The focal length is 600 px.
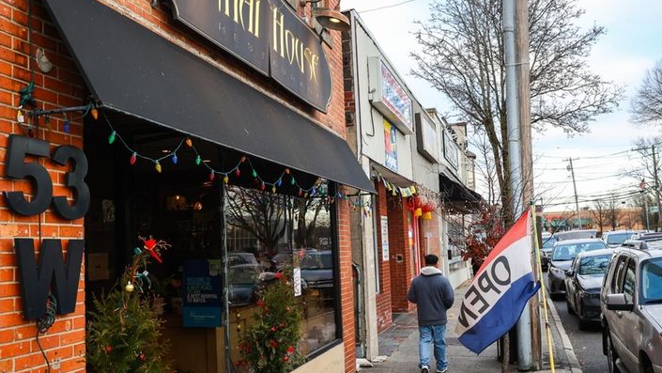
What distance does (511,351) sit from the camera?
8.76 metres

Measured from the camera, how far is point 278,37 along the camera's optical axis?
6468 mm

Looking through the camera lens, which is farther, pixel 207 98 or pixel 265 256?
pixel 265 256

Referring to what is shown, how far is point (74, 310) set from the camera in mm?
3395

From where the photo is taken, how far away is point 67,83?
3499mm

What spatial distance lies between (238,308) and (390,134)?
6626 mm

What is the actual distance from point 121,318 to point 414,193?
1080 centimetres

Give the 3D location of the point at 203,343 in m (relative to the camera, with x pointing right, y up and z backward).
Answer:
(-1.50, -1.84, -7.02)

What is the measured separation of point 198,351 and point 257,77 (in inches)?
129

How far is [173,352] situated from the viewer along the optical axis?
7.10 metres

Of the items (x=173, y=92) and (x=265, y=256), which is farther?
(x=265, y=256)

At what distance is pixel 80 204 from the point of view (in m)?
3.47

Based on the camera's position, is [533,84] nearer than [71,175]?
No

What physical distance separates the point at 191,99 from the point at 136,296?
1409mm

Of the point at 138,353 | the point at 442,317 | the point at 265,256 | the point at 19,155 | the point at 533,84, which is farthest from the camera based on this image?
the point at 533,84

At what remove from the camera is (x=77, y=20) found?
3303mm

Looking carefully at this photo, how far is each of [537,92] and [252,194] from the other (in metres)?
19.6

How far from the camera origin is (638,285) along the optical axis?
21.6ft

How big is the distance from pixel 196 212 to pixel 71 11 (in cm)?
438

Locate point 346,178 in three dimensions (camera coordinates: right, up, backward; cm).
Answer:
(19, 11, -764)

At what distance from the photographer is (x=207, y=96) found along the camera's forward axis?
457cm

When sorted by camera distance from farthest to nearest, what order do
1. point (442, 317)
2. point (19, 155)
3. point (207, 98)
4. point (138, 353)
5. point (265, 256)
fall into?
point (442, 317) > point (265, 256) > point (207, 98) > point (138, 353) > point (19, 155)

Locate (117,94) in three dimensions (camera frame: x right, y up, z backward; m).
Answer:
(-1.18, 0.51, -3.32)
